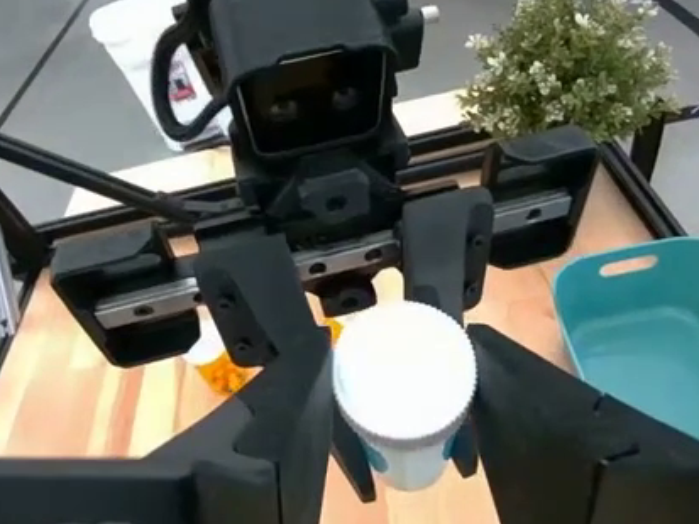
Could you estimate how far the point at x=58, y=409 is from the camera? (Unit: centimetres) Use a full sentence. The point at x=58, y=409 appears at a camera distance of 55.5cm.
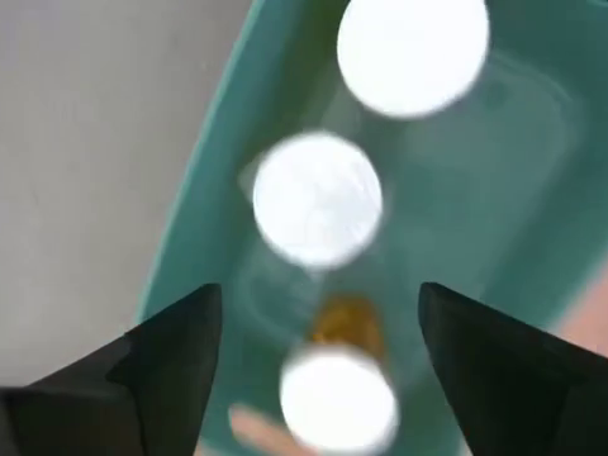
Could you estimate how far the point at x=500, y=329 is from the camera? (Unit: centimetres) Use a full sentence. The point at x=500, y=329 appears at a camera distance of 7.8cm.
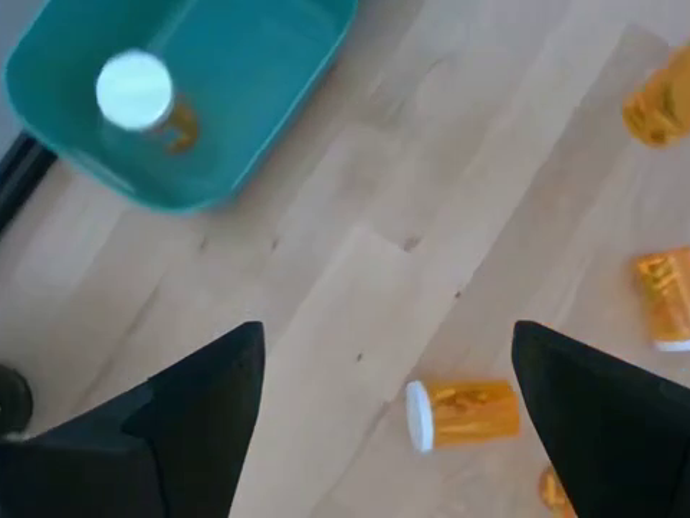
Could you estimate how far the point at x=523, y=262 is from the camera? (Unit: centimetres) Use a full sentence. The point at x=523, y=262 appears at a camera distance of 34.2cm.
